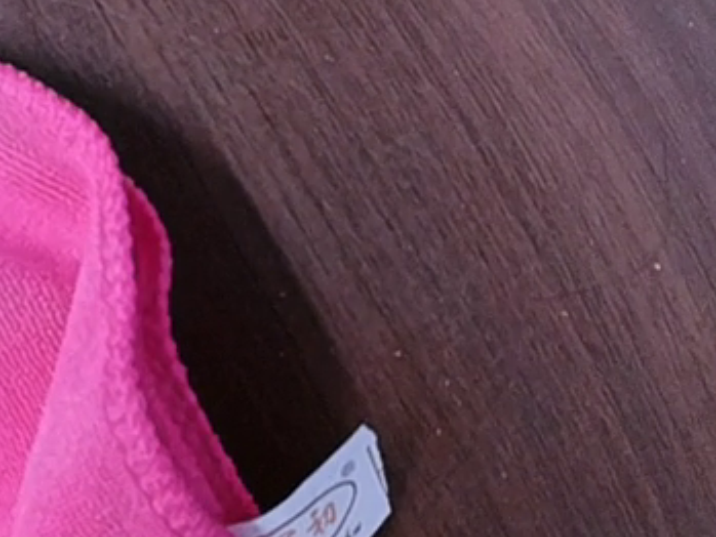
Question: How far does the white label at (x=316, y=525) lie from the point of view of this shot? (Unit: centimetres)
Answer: 10.9 cm.

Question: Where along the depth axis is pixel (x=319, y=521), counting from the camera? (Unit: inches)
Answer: 4.3 in.

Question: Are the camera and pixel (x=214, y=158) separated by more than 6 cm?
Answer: Yes.

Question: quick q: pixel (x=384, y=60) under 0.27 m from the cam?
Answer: Yes.

